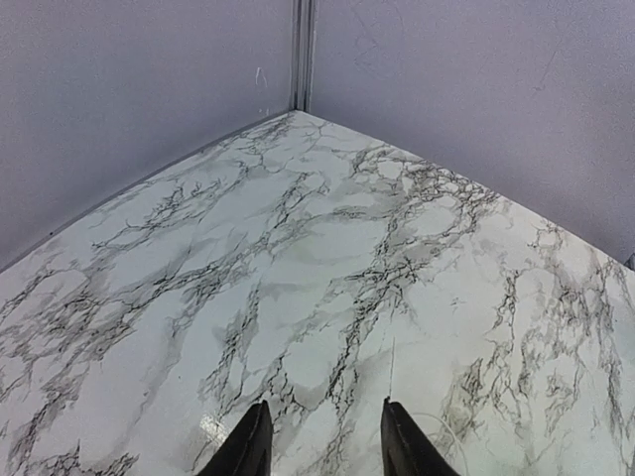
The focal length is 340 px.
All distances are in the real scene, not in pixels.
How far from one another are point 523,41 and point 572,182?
0.774 feet

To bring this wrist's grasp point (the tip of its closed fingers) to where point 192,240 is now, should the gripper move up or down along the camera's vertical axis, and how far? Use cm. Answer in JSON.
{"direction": "up", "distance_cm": 5.8}

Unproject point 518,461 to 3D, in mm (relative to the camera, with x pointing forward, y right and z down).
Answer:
(204, 160, 179)

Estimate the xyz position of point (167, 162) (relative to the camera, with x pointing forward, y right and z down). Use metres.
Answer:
(0.499, -0.257, -0.136)

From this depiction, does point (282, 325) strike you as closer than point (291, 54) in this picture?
Yes

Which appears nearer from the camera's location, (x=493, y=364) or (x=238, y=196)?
(x=493, y=364)

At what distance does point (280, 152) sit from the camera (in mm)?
513

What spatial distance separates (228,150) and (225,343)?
1.122ft

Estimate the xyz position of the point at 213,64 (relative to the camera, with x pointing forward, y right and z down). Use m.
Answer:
(0.478, -0.181, -0.296)

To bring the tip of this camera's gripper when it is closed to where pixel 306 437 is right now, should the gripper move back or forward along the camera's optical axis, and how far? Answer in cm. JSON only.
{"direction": "forward", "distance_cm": 13.0}

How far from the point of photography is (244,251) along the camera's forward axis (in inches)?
14.07

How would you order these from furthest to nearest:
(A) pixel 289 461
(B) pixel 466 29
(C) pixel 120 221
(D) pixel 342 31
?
(D) pixel 342 31 → (B) pixel 466 29 → (C) pixel 120 221 → (A) pixel 289 461

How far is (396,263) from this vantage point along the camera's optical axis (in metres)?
0.357

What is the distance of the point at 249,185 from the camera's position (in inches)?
17.50

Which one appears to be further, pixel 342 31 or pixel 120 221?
pixel 342 31

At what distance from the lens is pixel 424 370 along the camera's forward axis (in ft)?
0.880

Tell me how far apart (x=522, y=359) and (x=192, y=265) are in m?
0.350

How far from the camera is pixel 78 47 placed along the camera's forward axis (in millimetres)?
291

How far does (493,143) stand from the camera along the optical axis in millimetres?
490

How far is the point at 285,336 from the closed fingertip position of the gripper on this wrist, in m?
0.199

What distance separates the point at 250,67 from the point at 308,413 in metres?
0.557

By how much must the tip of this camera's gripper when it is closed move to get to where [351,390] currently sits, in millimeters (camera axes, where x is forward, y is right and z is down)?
(161, 22, 65)

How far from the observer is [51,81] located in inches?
11.20

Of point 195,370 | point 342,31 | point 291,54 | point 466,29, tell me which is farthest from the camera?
point 291,54

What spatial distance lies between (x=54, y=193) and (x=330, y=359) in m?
0.422

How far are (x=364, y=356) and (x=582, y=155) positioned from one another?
45.3cm

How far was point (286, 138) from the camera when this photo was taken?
1.805 ft
